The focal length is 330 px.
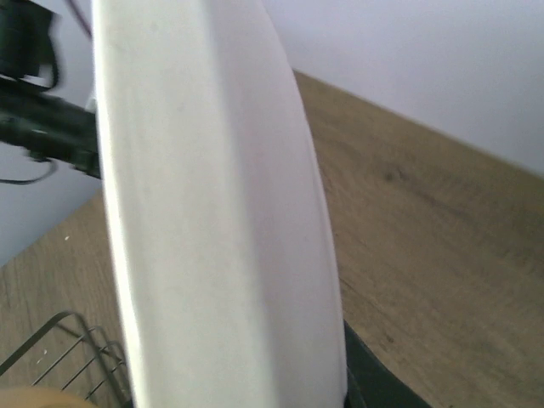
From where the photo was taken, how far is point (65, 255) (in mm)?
530

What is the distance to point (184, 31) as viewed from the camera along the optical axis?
2.40 inches

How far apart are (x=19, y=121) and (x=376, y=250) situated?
14.24 inches

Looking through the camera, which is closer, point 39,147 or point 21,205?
point 39,147

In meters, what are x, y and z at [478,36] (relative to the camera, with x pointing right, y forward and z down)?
(0.192, 0.301, -0.153)

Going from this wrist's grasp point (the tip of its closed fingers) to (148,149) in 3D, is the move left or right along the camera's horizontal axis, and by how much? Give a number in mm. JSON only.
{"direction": "left", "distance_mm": 22}

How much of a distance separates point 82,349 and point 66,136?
276 mm

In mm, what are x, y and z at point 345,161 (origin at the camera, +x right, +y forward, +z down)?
(101, 446, -58)

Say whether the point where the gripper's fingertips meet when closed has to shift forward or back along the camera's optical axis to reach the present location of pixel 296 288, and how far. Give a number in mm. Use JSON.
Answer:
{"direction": "back", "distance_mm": 35}

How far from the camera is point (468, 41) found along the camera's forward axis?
312 millimetres

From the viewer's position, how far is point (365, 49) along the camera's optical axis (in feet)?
1.41

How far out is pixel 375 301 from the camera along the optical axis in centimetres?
32.8

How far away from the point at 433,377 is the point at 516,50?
0.29m

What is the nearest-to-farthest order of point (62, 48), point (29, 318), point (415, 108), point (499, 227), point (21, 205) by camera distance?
point (499, 227)
point (415, 108)
point (29, 318)
point (62, 48)
point (21, 205)

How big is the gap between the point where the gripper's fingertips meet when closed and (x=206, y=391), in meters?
0.05

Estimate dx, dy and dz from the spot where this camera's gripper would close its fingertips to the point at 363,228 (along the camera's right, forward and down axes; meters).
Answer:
(0.105, 0.284, -0.007)

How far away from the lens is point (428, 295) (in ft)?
1.03

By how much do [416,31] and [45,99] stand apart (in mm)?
373

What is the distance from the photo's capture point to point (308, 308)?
0.200ft

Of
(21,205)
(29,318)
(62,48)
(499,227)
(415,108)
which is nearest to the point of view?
(499,227)

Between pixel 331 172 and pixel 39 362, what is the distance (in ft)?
1.49

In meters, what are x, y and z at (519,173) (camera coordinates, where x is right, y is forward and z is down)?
(0.268, 0.353, -0.032)

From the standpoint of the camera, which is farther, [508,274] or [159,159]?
[508,274]

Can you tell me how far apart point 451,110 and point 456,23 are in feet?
0.34

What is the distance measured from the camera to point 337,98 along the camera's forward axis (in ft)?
1.73

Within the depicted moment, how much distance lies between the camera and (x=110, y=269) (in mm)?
476

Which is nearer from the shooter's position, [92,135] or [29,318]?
[92,135]
